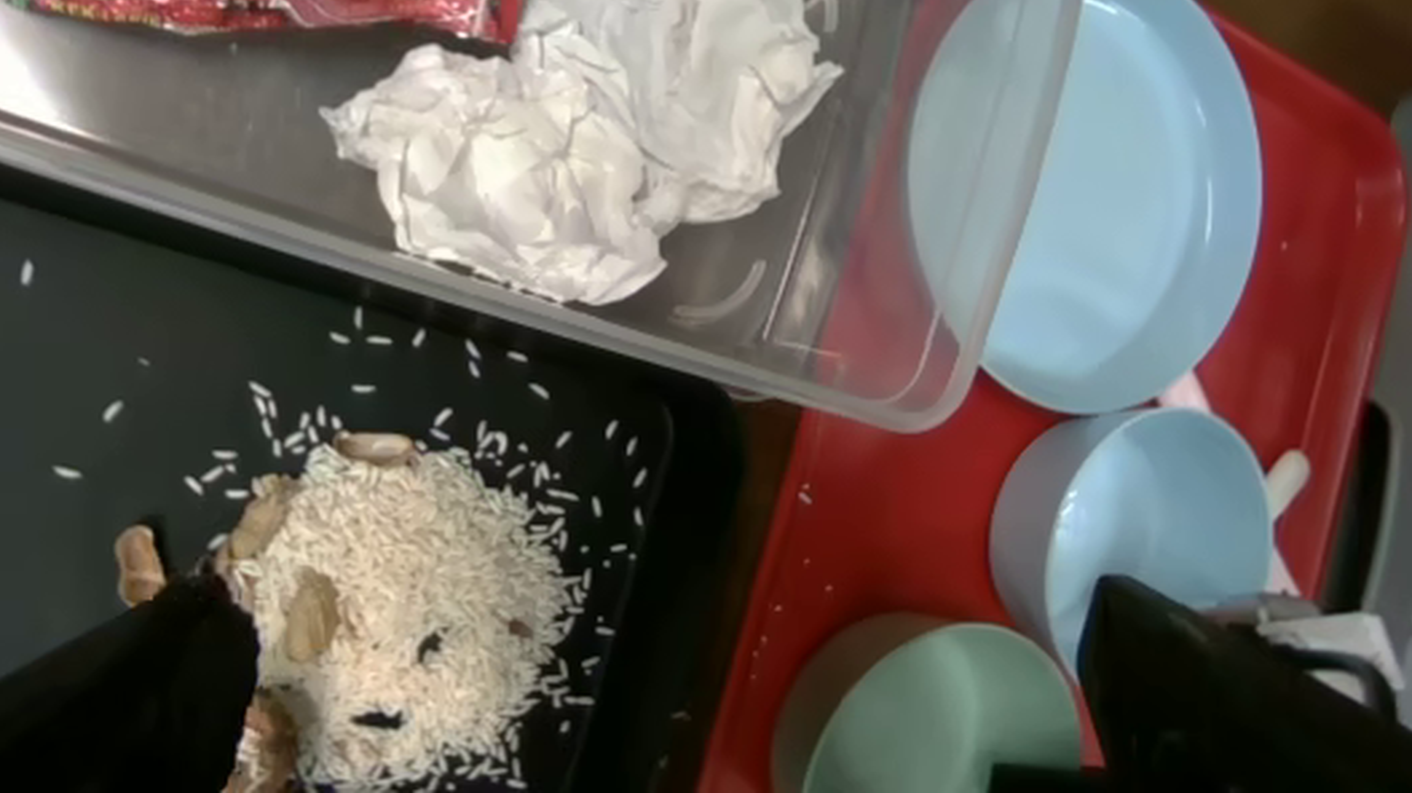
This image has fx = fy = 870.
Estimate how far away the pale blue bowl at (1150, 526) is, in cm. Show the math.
Actual size ≈ 12.0 cm
Edges: (995, 581), (1257, 466)
Size in the image = √((1257 - 995)² + (581 - 466)²) = 286 px
Distance from the camera = focal length × actual size / size in the image = 870 × 12.0 / 286 = 36.5 cm
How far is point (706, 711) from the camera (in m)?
0.312
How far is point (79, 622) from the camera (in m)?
0.246
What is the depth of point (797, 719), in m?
0.317
